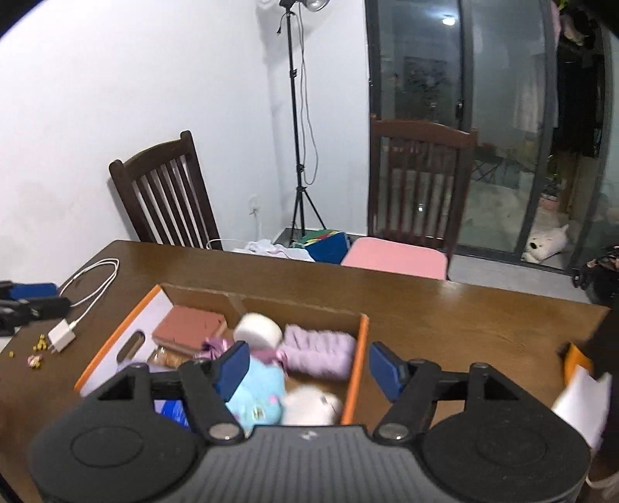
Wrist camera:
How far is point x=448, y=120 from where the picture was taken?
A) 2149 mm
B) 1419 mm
B)
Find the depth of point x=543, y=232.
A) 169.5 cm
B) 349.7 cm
A)
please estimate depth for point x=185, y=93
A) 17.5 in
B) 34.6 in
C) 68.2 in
B)
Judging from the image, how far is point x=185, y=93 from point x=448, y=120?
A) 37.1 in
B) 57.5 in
B)
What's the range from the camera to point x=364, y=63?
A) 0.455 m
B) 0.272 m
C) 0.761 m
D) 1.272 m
D)
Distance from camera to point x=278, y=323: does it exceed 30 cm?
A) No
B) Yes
B)
